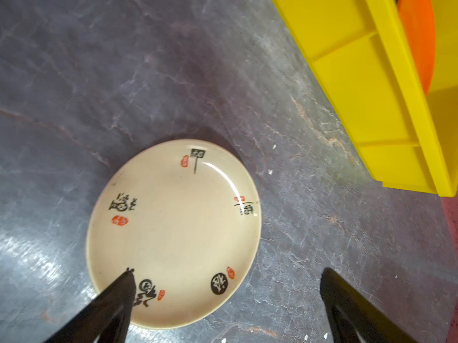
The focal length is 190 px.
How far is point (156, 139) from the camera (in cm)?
16.8
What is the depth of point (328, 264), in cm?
29.5
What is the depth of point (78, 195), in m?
0.141
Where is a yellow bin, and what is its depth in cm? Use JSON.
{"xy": [410, 131], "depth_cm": 23.8}
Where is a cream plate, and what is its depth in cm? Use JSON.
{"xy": [175, 222], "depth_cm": 17.6}
